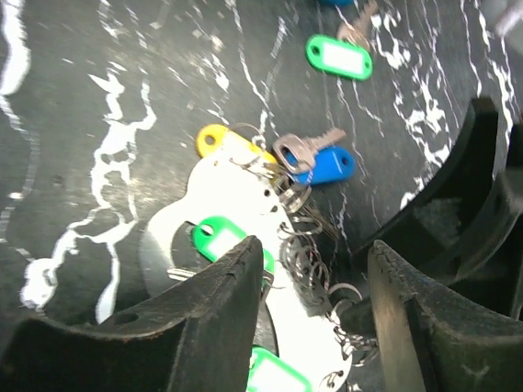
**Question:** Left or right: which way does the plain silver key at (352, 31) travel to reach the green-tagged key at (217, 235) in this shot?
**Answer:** Left.

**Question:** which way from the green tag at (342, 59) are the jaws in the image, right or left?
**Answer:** Left.

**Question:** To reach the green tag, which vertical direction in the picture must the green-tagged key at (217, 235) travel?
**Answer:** Up.

